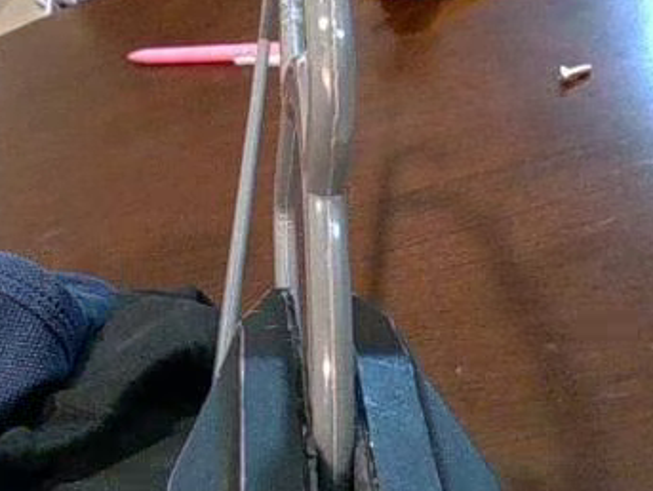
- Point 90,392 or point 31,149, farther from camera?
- Point 31,149
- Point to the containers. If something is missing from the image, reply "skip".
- skip
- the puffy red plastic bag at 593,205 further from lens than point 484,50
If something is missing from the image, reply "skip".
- skip
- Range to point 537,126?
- 32.4 centimetres
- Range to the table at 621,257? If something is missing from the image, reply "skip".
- 26.6 centimetres
